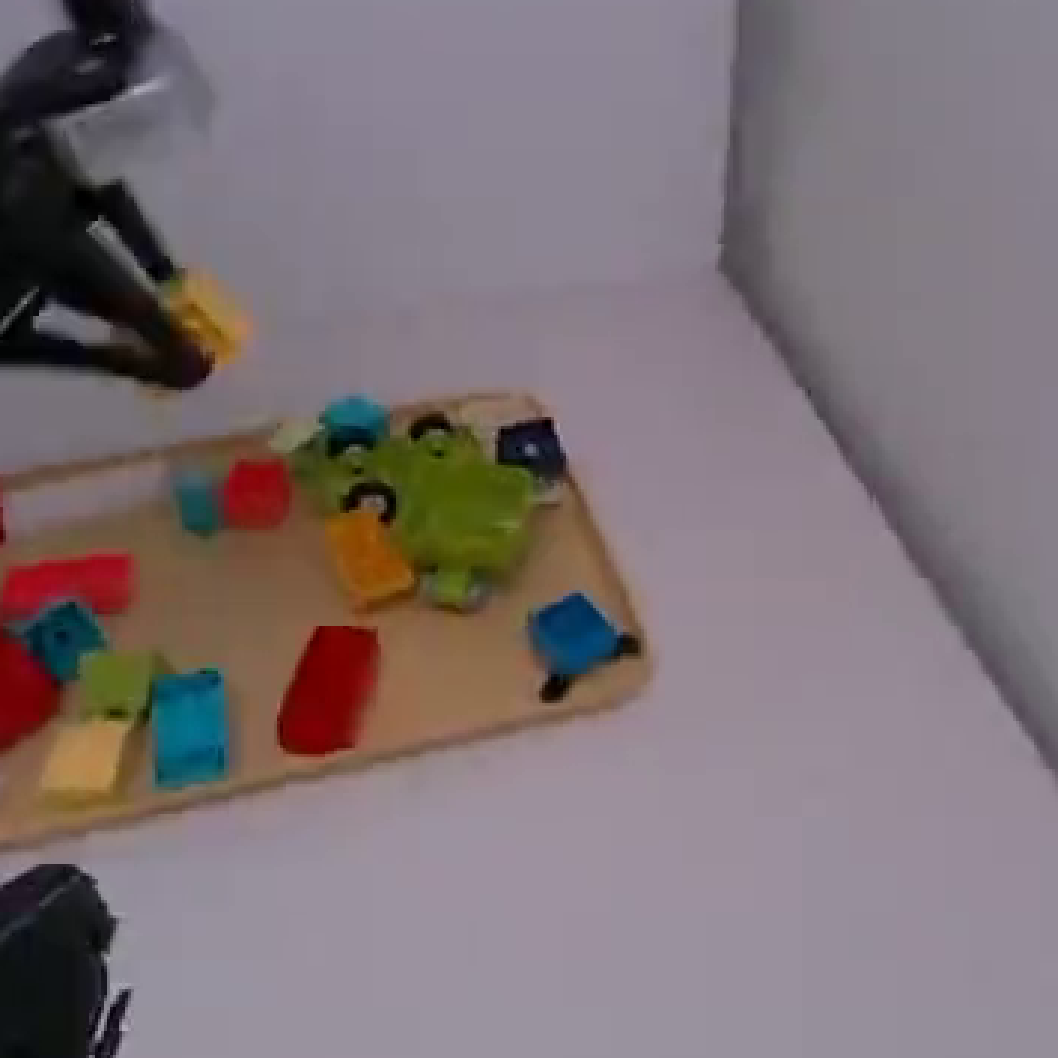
Q: If the robot grabbed the blue block at pixel <192, 698> when it meant to grab the yellow block at pixel <371, 564>, did it err to the left or right?
A: Left.
Q: Seen from the camera, which direction should I sweep my arm to get from the blue block at pixel <192, 698> over to the yellow block at pixel <371, 564>: left or right?
A: Right.
